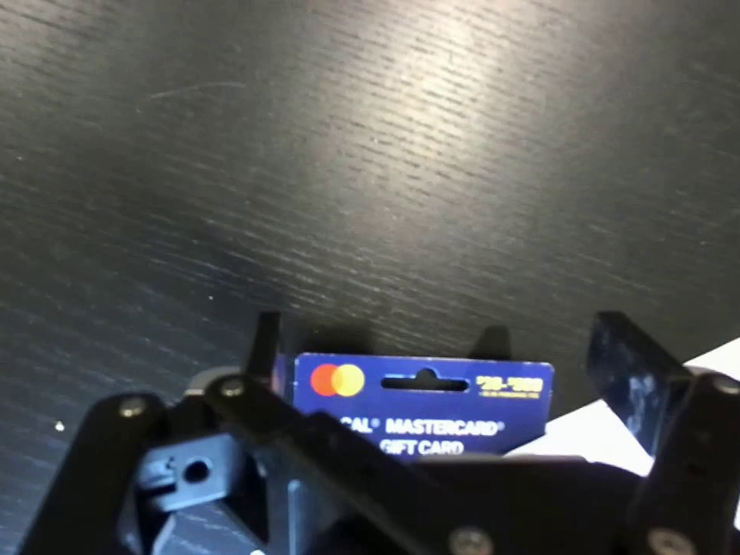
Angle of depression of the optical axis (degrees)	80°
